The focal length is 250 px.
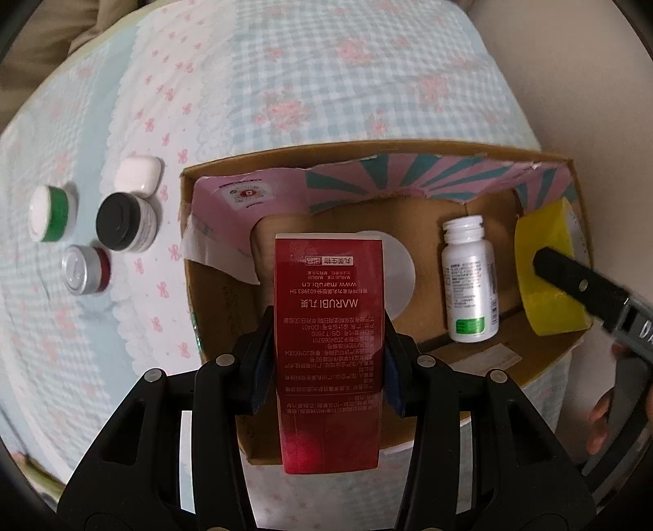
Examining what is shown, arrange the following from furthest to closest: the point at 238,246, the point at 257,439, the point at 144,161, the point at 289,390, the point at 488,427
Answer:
the point at 144,161
the point at 238,246
the point at 257,439
the point at 289,390
the point at 488,427

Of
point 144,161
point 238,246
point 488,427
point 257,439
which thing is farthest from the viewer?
point 144,161

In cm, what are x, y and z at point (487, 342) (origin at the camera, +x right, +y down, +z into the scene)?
(14.5, 8.0, 18.6)

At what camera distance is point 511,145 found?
0.24m

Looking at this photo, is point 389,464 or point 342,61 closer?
point 389,464

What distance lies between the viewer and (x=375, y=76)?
0.775 ft

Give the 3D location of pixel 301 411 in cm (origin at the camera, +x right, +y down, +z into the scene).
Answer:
(-1.0, 6.3, 8.8)

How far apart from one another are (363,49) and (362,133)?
14.2cm

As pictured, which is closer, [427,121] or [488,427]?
[488,427]

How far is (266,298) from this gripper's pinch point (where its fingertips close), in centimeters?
9.4

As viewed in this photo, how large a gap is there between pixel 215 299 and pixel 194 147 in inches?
6.74

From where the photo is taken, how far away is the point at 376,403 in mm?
90

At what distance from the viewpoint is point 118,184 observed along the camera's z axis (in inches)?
8.16

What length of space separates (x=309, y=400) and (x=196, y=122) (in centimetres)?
27.5

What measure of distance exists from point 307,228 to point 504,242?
0.688 feet

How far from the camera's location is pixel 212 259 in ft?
0.47

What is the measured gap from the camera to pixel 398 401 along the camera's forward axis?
0.07 metres

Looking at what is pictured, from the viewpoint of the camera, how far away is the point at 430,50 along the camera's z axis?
0.25 m

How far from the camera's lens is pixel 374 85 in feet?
0.77

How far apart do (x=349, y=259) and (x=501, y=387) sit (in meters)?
0.07

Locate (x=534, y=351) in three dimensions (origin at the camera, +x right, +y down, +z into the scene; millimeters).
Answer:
(176, 82, 149)

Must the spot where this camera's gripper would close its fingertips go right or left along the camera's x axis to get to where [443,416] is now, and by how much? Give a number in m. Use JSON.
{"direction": "right", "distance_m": 0.031}

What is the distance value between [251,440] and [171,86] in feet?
1.22

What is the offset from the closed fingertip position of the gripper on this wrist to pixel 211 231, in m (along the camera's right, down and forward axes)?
(-0.070, -0.049, 0.012)

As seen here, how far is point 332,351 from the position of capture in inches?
3.56

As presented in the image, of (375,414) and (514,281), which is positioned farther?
(514,281)

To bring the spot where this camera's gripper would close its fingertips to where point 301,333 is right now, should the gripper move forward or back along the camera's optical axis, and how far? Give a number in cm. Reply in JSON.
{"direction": "back", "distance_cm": 3.9}
